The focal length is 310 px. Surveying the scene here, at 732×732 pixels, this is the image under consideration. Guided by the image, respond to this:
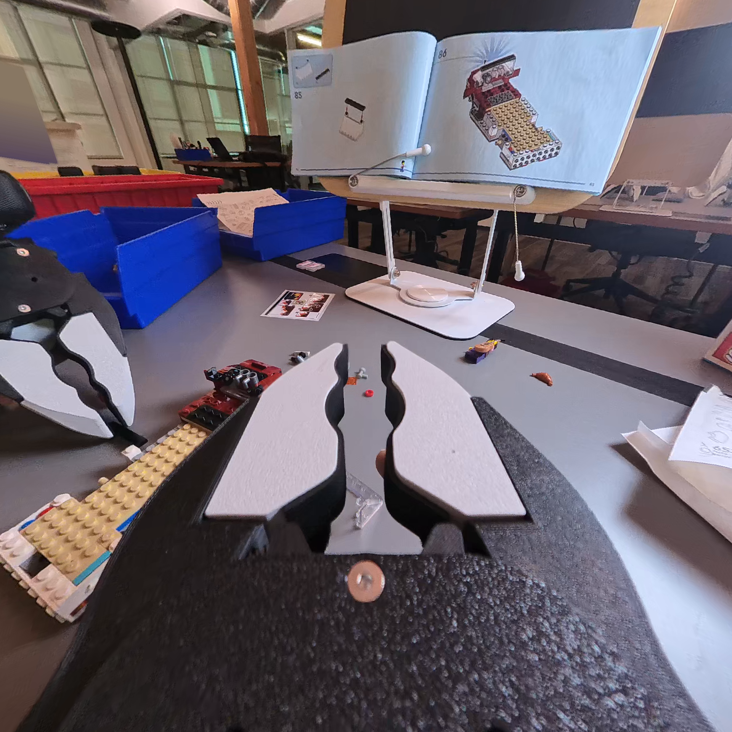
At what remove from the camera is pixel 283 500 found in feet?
0.22

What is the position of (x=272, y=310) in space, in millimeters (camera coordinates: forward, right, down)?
(443, -134, -80)

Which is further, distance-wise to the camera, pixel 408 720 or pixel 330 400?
pixel 330 400

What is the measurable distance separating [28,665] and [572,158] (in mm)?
498

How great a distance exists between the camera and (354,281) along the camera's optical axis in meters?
0.54

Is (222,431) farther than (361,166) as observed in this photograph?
No

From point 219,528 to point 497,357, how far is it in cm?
33.9

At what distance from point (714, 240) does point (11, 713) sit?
177.3 cm

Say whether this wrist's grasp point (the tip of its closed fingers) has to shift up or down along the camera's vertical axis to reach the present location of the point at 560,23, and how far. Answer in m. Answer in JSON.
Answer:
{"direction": "up", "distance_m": 0.297}

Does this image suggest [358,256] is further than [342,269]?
Yes

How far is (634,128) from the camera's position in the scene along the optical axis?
114.2cm

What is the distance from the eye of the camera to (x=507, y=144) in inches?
11.89

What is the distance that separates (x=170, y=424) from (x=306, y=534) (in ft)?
0.78

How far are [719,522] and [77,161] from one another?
1.75 metres

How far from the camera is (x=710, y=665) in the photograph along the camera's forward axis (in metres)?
0.14

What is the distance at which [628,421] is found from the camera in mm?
266

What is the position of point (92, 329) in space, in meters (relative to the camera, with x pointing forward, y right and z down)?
(0.236, -0.211, -0.028)

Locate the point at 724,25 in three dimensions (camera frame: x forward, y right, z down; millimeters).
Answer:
(889, 1039, -986)

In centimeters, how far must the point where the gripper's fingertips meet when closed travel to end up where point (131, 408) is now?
21.7

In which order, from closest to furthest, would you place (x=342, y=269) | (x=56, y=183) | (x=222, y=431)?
(x=222, y=431), (x=342, y=269), (x=56, y=183)

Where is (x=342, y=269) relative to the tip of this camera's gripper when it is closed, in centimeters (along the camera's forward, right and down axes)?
(45.3, -4.5, -18.0)

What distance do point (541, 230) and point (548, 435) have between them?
1553mm

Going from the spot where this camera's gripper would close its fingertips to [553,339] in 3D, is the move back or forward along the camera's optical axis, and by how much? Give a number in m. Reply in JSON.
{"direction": "forward", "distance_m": 0.236}

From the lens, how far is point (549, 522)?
0.06 metres

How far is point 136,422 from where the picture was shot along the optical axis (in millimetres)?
259

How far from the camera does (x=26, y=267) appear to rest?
216mm

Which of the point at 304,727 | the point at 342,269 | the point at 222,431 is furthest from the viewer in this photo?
the point at 342,269
